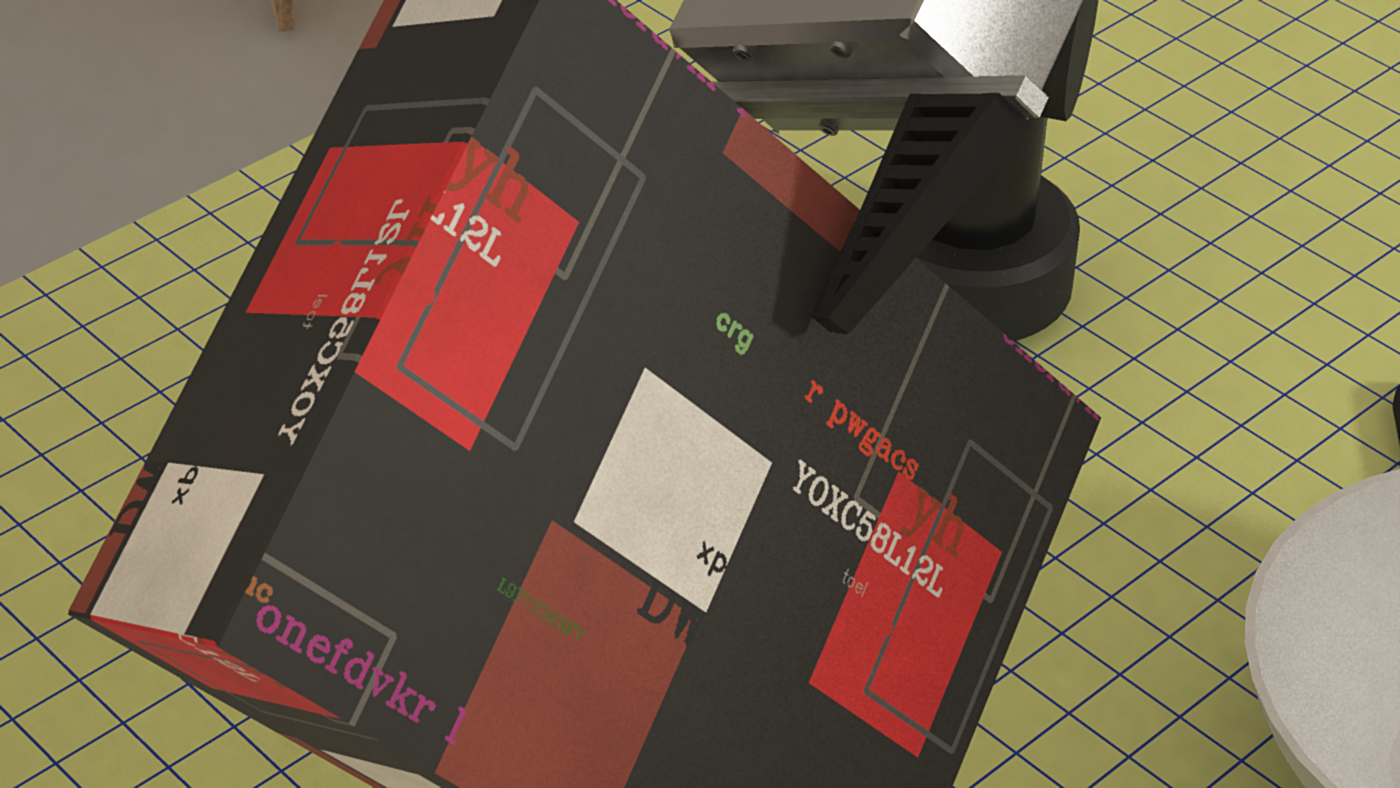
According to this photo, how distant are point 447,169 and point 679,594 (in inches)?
4.20

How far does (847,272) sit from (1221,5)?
24.06 inches

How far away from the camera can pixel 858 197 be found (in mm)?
1058

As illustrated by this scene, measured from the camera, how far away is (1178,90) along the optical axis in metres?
1.11

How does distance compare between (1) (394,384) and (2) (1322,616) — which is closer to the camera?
(1) (394,384)

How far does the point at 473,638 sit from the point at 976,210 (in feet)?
1.49

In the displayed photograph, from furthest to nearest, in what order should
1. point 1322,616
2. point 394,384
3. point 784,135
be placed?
point 784,135
point 1322,616
point 394,384

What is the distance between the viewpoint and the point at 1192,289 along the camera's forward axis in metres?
1.02

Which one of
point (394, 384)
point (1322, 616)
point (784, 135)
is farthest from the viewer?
point (784, 135)

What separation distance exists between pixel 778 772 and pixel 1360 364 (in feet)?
1.48

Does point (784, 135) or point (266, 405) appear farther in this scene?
point (784, 135)

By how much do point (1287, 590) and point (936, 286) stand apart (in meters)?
0.26

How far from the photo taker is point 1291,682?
0.83 m

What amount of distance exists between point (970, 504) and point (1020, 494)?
0.02m

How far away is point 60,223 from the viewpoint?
211.4 cm

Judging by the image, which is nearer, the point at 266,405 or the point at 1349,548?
the point at 266,405

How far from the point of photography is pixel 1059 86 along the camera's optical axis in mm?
914

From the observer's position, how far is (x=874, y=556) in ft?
2.04

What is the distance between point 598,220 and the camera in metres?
0.56

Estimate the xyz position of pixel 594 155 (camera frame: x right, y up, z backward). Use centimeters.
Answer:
(-2.2, 4.9, -56.4)

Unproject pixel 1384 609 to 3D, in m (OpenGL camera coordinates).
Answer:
(0.215, -0.068, -0.865)

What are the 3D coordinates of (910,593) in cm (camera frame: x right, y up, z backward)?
(4.8, -4.6, -62.9)

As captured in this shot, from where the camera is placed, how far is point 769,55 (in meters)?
0.64
